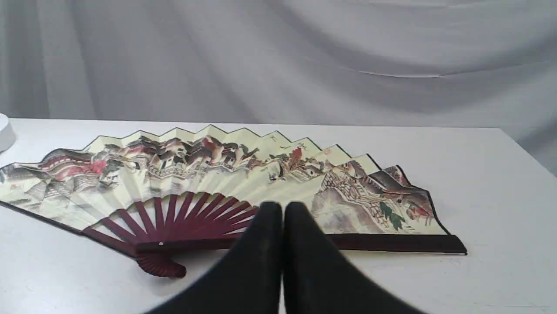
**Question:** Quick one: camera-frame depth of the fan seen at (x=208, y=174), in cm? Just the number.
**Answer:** 52.6

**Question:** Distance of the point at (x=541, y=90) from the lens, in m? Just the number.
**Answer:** 1.597

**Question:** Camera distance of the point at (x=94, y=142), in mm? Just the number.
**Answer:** 615

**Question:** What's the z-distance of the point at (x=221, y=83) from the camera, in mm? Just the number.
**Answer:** 1526

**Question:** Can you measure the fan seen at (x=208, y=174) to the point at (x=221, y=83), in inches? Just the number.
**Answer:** 40.9

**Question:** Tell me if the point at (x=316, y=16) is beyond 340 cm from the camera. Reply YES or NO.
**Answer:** NO

